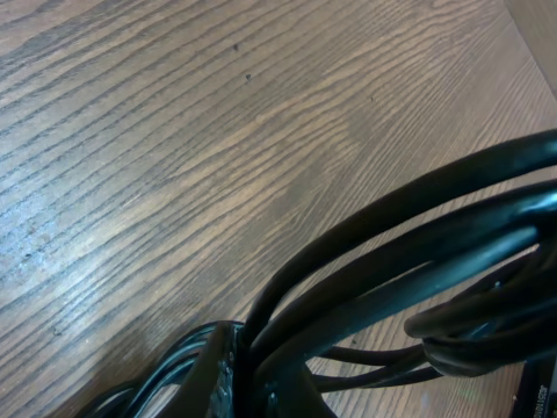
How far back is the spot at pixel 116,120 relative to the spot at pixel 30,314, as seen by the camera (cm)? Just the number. 4.5
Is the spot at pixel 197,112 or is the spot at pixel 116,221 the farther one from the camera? spot at pixel 197,112
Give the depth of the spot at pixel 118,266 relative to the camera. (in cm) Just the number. 19.4
